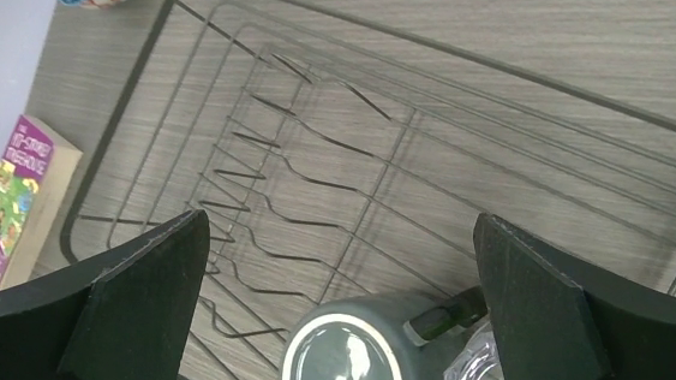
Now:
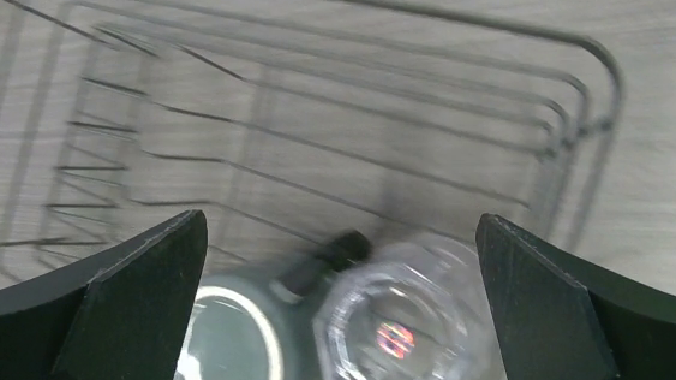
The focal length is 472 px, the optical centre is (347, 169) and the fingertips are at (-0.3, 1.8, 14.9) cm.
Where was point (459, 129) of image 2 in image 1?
[590, 204]
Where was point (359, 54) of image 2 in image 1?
[496, 113]
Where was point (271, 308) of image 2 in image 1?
[399, 346]
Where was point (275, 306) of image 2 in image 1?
[402, 344]
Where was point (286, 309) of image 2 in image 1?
[411, 349]
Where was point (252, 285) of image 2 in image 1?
[383, 320]
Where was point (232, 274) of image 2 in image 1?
[362, 305]
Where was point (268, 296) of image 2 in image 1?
[397, 334]
